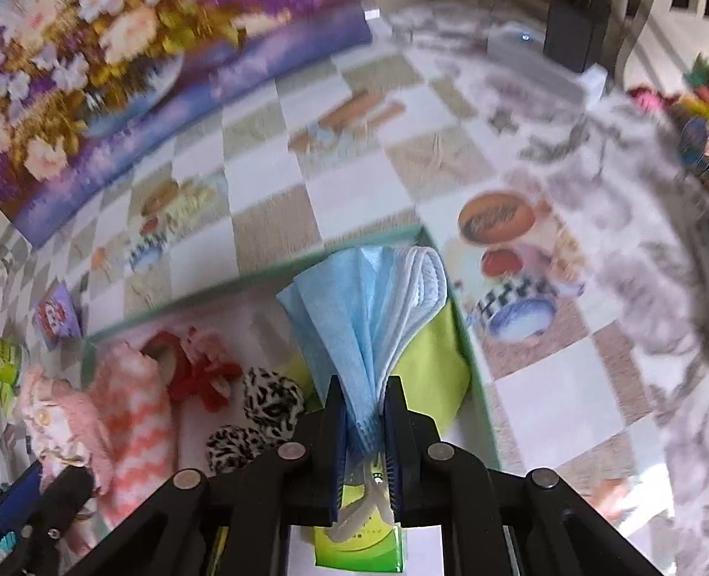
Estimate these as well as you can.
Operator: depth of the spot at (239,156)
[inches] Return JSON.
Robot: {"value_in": 11.2}
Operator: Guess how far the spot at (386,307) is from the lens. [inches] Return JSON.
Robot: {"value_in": 4.7}
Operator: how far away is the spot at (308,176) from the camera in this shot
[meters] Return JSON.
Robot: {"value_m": 0.253}
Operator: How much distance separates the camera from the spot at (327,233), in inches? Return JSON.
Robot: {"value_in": 9.1}
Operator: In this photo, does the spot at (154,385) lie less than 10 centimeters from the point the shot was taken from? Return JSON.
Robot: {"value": false}
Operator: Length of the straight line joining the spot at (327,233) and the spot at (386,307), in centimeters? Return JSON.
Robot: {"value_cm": 12.2}
